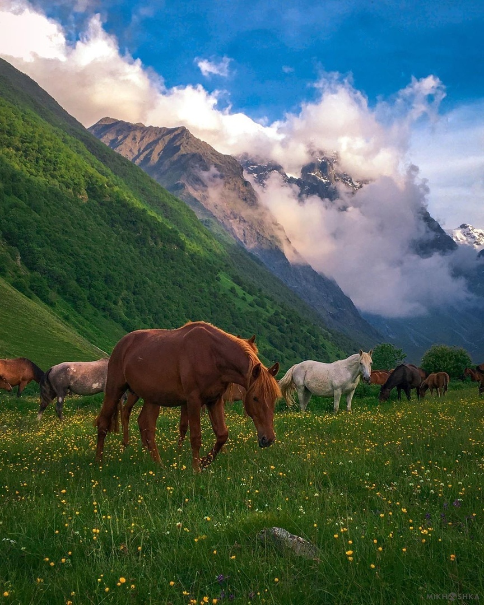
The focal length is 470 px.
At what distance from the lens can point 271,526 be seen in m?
5.62

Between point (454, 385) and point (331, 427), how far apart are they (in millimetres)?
36747

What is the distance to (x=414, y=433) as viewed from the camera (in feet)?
38.9

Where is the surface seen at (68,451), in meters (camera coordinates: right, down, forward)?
(-4.37, 3.75, 11.69)

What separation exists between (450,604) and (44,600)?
3.64 metres

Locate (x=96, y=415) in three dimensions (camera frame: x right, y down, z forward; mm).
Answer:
(-6592, 5124, 21016)

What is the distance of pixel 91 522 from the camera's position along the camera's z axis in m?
5.91

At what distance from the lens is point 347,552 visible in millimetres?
4551

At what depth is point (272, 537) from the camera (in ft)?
17.1

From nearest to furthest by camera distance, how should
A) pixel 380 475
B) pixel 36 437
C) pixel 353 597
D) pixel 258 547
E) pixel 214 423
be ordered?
pixel 353 597
pixel 258 547
pixel 380 475
pixel 214 423
pixel 36 437

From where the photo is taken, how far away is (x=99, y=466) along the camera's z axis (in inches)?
381

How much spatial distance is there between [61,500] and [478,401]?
19.3 m

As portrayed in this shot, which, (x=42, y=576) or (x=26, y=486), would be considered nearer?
(x=42, y=576)

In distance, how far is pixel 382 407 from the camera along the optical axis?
2092cm

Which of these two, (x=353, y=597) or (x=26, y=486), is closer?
(x=353, y=597)

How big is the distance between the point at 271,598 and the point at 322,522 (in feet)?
5.64

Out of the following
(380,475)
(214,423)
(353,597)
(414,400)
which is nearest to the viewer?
(353,597)

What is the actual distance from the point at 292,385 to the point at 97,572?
1816 centimetres

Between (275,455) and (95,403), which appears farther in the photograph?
(95,403)

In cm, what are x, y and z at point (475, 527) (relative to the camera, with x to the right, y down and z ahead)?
(276, 266, 550)

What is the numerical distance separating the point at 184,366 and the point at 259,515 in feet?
14.3

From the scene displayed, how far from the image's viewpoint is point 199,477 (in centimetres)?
809

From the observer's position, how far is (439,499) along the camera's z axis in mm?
6797
